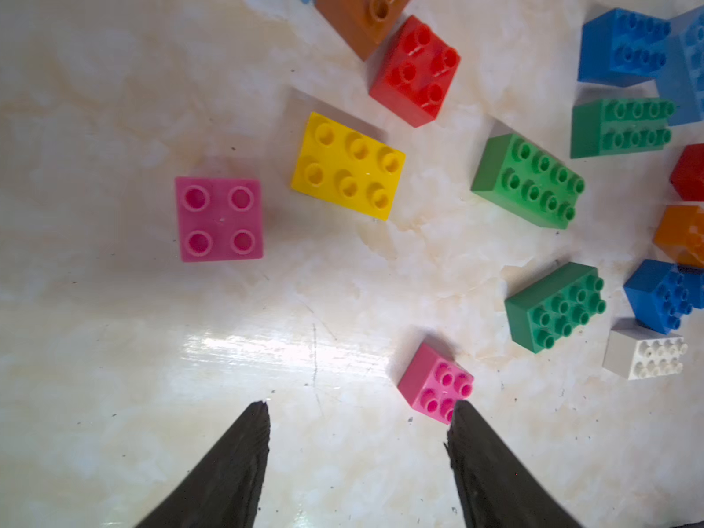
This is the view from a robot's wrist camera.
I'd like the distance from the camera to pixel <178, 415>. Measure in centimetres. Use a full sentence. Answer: Along the camera's viewing axis, pixel <178, 415> is 14.4 centimetres out.
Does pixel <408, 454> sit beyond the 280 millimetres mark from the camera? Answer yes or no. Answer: No.
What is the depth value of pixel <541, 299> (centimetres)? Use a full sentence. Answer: Relative to the camera, pixel <541, 299> sits at a depth of 18.5 centimetres.
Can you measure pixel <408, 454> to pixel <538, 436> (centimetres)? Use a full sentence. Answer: Pixel <538, 436> lies at a distance from pixel <408, 454> of about 11.9 centimetres.
